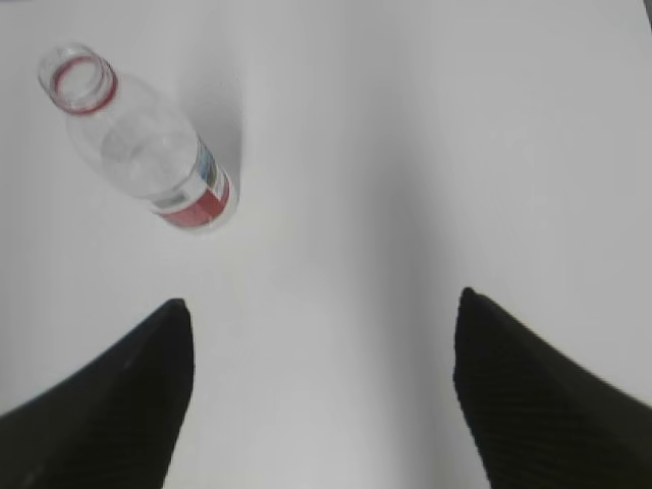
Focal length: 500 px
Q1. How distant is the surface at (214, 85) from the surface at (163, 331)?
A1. I'd say 410 millimeters.

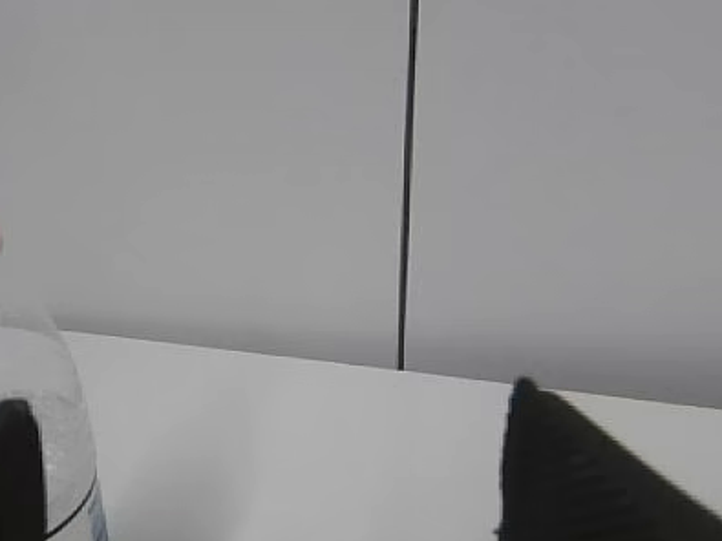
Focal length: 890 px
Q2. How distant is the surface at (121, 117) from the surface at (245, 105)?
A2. I'd say 76 millimeters.

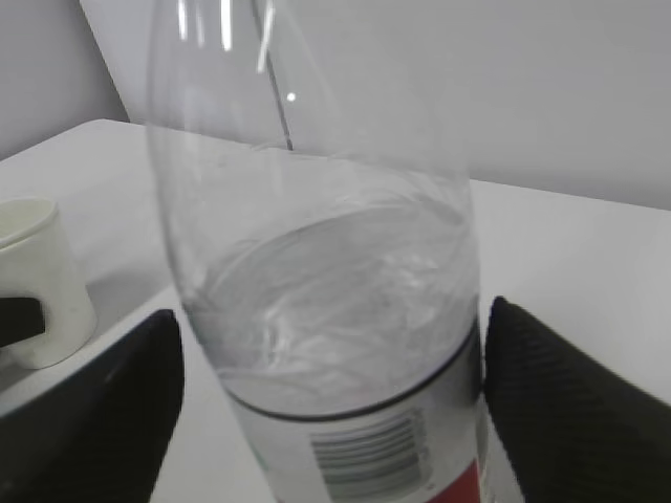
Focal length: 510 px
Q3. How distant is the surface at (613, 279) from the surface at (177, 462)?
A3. I'd say 242 millimeters.

